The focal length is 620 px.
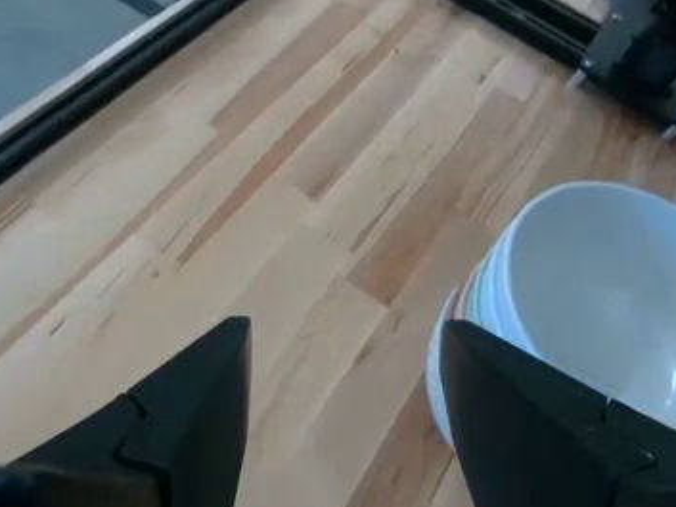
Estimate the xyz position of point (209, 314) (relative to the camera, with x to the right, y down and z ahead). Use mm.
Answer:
(-88, 42, 421)

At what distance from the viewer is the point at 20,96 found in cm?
154.1

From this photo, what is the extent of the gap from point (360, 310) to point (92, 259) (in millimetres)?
193

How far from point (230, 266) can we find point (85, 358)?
11.7cm

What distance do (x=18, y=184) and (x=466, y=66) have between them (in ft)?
1.44

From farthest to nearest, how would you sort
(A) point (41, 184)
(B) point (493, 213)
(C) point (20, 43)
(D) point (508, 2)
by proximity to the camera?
(C) point (20, 43), (D) point (508, 2), (B) point (493, 213), (A) point (41, 184)

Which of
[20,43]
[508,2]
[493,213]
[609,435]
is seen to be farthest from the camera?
[20,43]

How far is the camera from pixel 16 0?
1718 mm

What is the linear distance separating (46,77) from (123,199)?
4.504 feet

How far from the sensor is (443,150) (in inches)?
22.16

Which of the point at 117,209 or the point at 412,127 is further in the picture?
the point at 412,127

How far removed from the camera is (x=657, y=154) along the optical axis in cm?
64.0

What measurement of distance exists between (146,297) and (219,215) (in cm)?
8.7

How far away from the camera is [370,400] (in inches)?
16.54

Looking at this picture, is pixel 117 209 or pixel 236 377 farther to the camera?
pixel 117 209

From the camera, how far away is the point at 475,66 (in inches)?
25.17

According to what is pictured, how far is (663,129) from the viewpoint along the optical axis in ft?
2.17

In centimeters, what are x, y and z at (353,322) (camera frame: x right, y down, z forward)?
(1.0, 4.9, 44.8)

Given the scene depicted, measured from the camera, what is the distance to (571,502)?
69mm

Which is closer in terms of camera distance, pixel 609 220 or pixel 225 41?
pixel 609 220

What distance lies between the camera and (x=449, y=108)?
595 millimetres

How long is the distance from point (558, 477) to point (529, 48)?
2.236ft

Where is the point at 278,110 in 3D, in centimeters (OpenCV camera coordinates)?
(-5.2, -12.5, 53.6)
